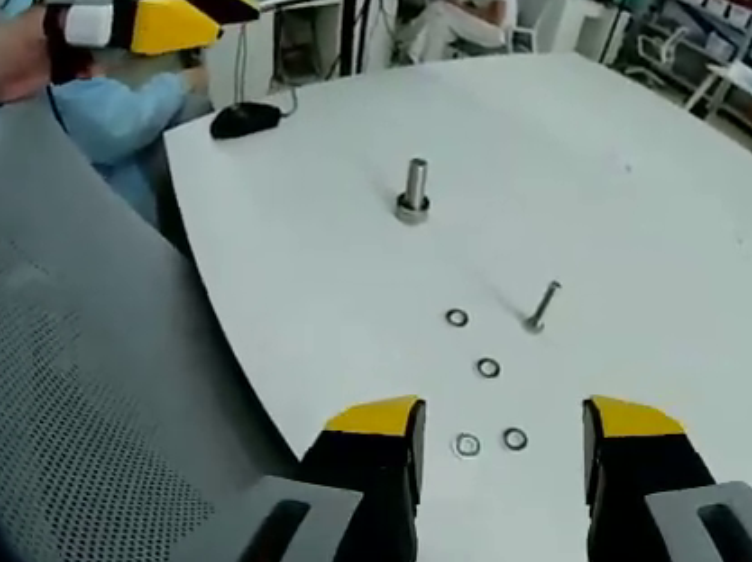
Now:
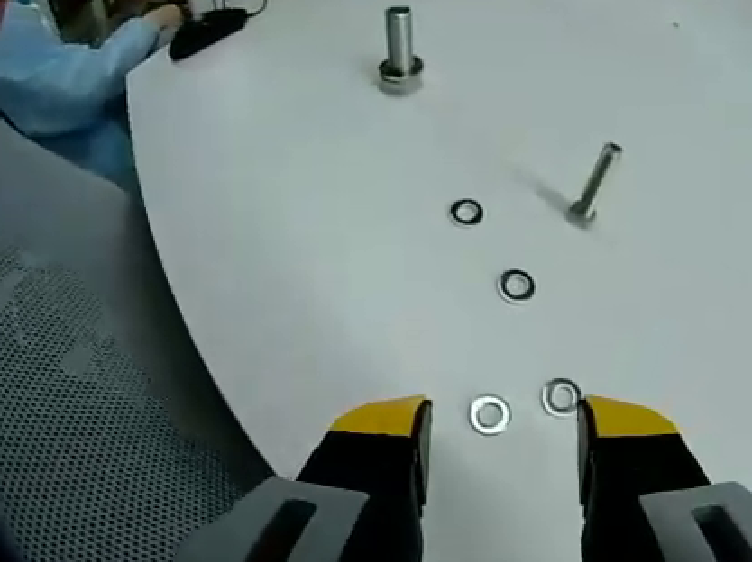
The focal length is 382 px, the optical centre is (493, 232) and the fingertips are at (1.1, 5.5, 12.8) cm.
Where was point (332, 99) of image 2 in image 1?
[357, 216]
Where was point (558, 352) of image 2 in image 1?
[516, 412]
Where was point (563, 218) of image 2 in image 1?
[521, 327]
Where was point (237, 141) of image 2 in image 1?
[279, 234]
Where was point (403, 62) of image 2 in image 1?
[416, 199]
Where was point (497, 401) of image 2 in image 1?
[470, 437]
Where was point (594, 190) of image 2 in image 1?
[542, 310]
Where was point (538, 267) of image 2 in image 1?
[503, 357]
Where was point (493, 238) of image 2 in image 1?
[474, 337]
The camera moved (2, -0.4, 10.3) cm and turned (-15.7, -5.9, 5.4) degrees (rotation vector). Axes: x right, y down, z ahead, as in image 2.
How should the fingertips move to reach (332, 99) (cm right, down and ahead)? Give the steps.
Same point in image 1: (357, 216)
Lens distortion: too large to triangulate
Depth by eye ≈ 26.6 cm
Right of the camera ≈ -12.5 cm
Down from the camera ≈ -10.3 cm
From the fingertips = (right, down, depth) - fingertips = (-12.5, -10.3, 26.6) - (1.1, 5.5, 12.8) = (-13.6, -15.8, 13.8) cm
If I closed now, would that point be between the fingertips? no
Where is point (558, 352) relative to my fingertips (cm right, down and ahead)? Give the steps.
Same point in image 1: (516, 412)
Lens distortion: too large to triangulate
Depth by eye ≈ 17.9 cm
Right of the camera ≈ 3.2 cm
Down from the camera ≈ 5.9 cm
From the fingertips = (right, down, depth) - fingertips = (3.2, 5.9, 17.9) - (1.1, 5.5, 12.8) = (2.1, 0.4, 5.1) cm
If I closed now, would that point be between the fingertips? no
